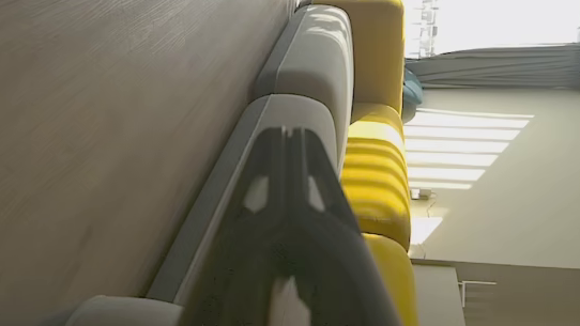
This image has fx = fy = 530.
Report the depth value at the spot at (555, 132). (Unit: feet) Answer in JSON.

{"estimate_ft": 12.2}

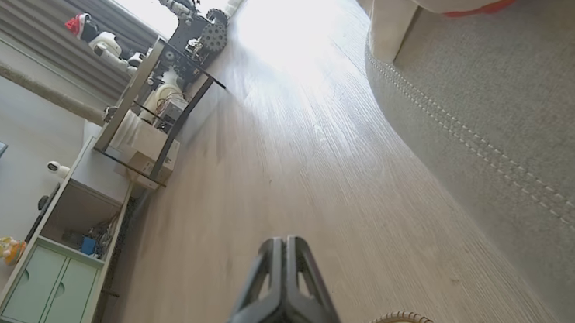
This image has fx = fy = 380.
Report the depth value at the spot at (20, 53). (Unit: feet) Answer in JSON.

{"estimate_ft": 12.2}

